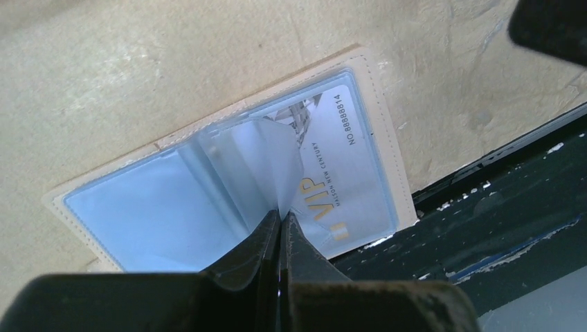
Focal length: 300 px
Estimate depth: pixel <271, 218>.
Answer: Pixel <271, 218> sits about 0.129 metres away.
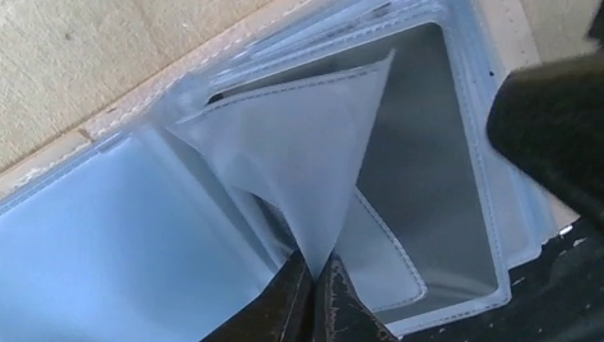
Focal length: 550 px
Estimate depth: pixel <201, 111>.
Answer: Pixel <201, 111> sits about 0.125 metres away.
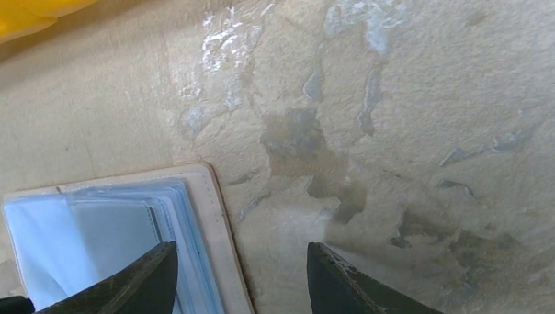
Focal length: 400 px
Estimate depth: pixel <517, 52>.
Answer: Pixel <517, 52> sits about 0.115 metres away.
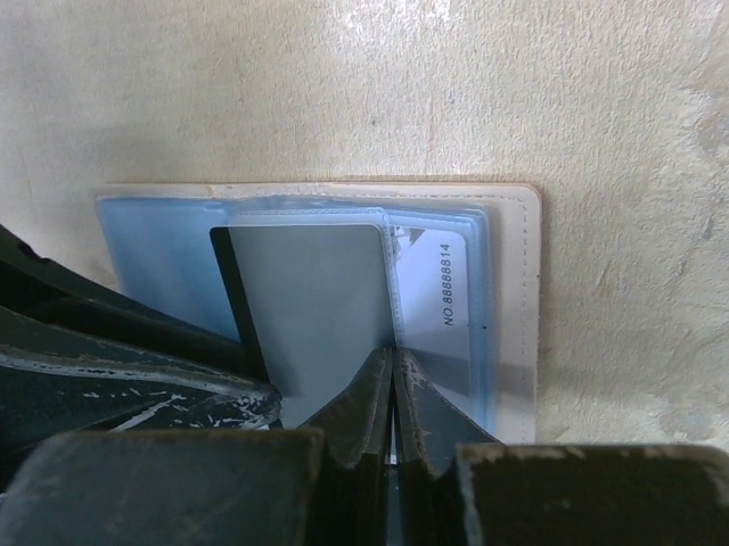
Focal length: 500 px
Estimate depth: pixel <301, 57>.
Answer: Pixel <301, 57> sits about 0.132 metres away.
